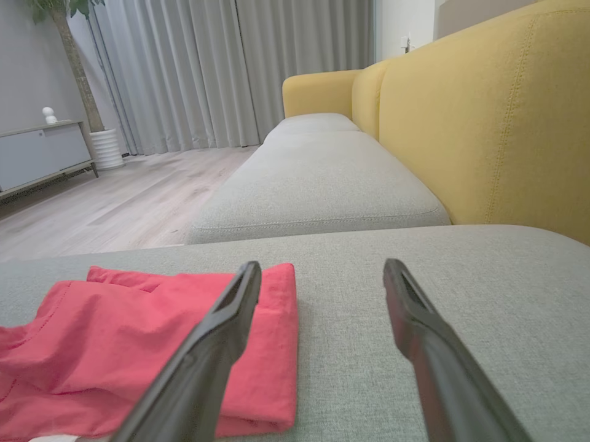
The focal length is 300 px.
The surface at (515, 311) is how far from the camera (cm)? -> about 24 cm
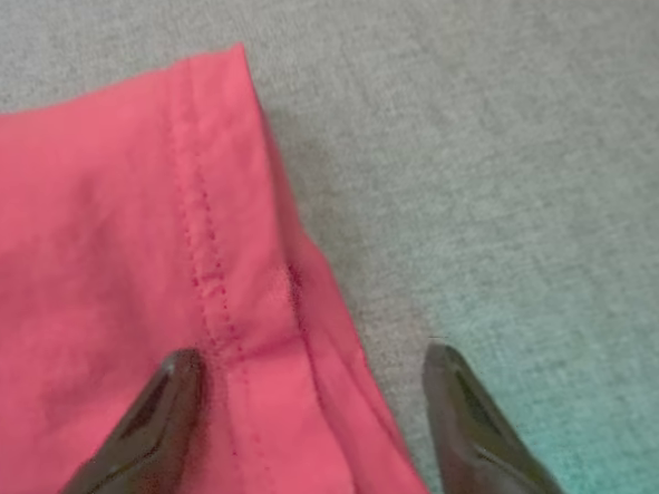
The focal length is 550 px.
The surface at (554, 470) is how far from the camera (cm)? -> about 9 cm
